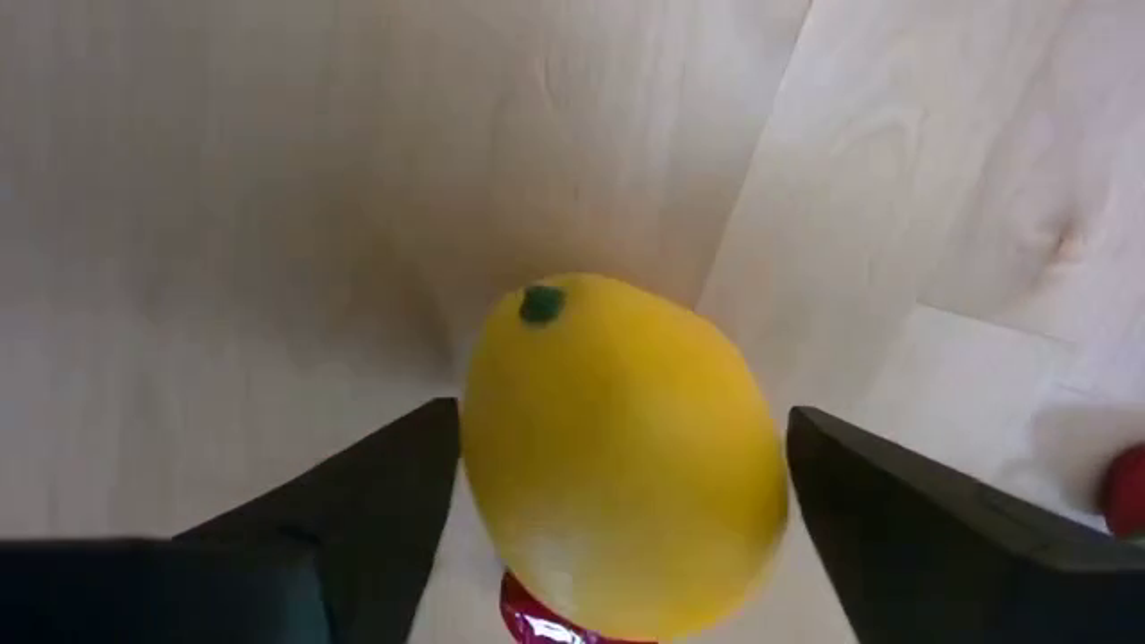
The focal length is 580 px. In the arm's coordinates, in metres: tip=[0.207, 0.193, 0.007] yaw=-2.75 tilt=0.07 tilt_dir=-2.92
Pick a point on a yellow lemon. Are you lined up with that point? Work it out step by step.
Yellow lemon: at (621, 457)
Spot straight below the gripper: (631, 425)
Offset right in the image ~ -0.006 m
Offset up in the image ~ 0.011 m (measured in the arm's xy plane; from this camera angle, the point appears below the landing spot)
Image right, in the arm's axes = (cos(yaw), sin(yaw)) = (cos(-2.75), sin(-2.75)) = (-0.924, -0.382)
Image up, in the arm's axes = (-sin(yaw), cos(yaw)) = (0.382, -0.924)
Move = offset right * image right + offset up * image up = -0.006 * (-0.924, -0.382) + 0.011 * (0.382, -0.924) = (0.010, -0.008) m
New position = tip + move = (0.207, 0.193) + (0.010, -0.008) = (0.217, 0.185) m
Distance to move = sqrt(0.010**2 + (-0.008)**2) = 0.013 m
Lined up (within 0.02 m)? 0.013 < 0.02, so yes
